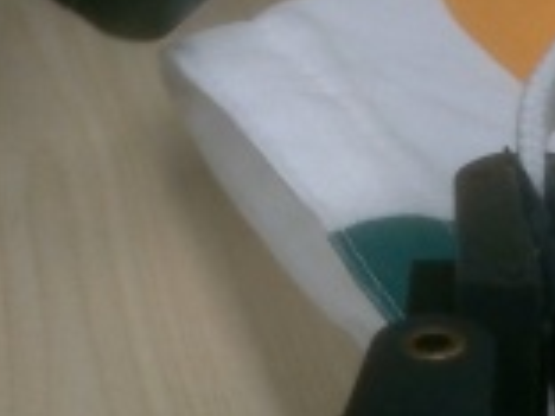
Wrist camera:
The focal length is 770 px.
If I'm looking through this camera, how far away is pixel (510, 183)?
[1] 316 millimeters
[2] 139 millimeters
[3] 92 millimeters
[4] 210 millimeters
3
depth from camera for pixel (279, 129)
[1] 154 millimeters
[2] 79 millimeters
1
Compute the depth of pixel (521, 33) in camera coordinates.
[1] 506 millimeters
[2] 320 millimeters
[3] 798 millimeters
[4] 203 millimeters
4
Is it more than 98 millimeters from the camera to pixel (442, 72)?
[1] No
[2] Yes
2
